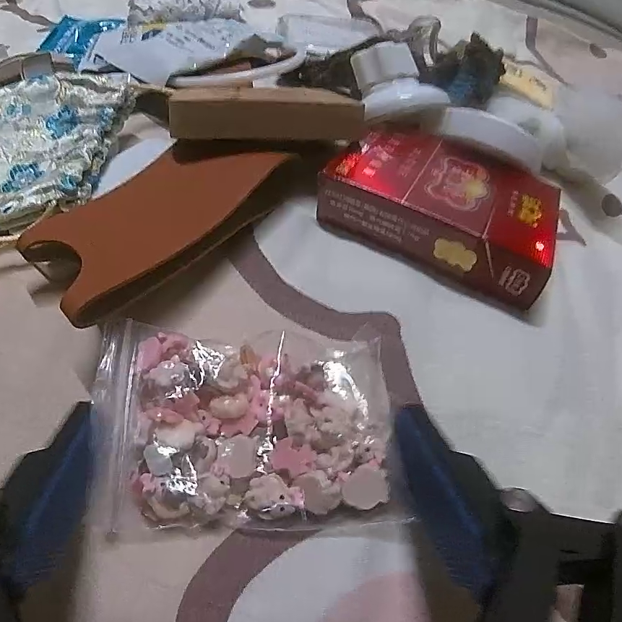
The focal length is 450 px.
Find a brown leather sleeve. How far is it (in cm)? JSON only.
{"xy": [161, 229], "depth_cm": 13.1}
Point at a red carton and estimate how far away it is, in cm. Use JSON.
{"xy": [439, 214], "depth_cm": 13.5}
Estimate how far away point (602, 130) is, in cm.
15.1
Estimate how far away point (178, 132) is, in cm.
15.0
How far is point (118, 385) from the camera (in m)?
0.119
